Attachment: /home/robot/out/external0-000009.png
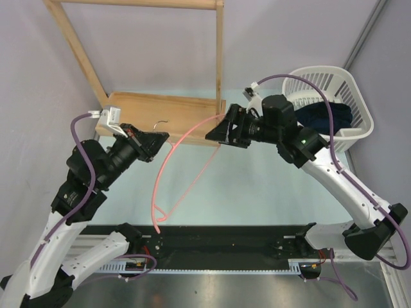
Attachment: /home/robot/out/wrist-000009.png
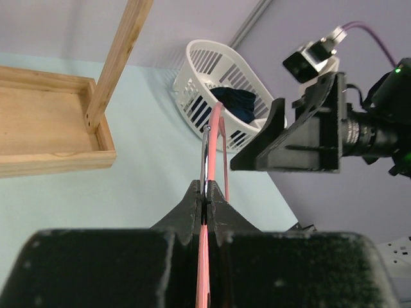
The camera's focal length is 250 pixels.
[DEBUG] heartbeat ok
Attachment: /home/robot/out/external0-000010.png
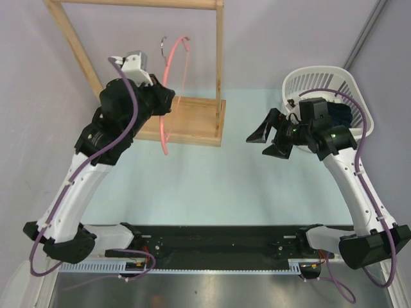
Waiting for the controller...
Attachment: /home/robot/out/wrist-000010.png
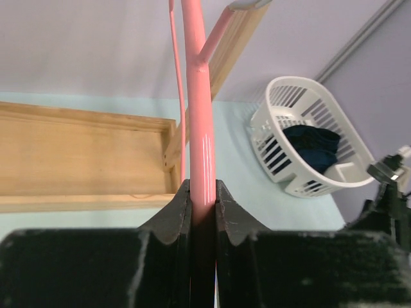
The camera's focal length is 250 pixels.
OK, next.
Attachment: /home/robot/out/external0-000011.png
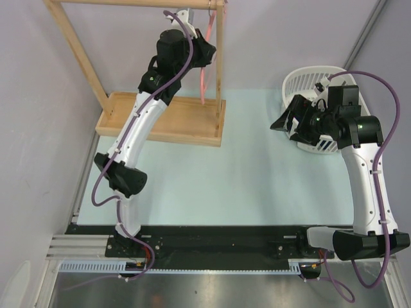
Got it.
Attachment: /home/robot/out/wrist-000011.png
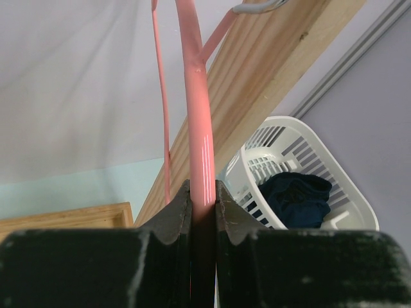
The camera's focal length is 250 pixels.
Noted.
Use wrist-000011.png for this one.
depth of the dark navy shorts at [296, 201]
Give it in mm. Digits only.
681

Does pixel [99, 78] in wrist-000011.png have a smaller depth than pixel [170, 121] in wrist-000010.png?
Yes

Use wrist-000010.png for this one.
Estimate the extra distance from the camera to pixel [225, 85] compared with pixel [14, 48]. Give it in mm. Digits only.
304

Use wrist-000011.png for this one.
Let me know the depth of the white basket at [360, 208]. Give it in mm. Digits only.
674

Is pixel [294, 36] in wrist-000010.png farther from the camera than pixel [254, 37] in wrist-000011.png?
Yes

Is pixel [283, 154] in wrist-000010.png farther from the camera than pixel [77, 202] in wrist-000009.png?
Yes

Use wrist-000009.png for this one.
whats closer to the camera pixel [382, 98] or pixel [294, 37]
pixel [382, 98]

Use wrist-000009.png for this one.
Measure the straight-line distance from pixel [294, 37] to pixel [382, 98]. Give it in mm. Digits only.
657

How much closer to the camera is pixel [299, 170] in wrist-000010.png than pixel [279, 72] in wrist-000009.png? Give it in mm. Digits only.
220

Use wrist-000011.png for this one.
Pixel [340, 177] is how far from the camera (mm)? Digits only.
707

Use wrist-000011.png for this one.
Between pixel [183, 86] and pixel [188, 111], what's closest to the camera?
pixel [188, 111]

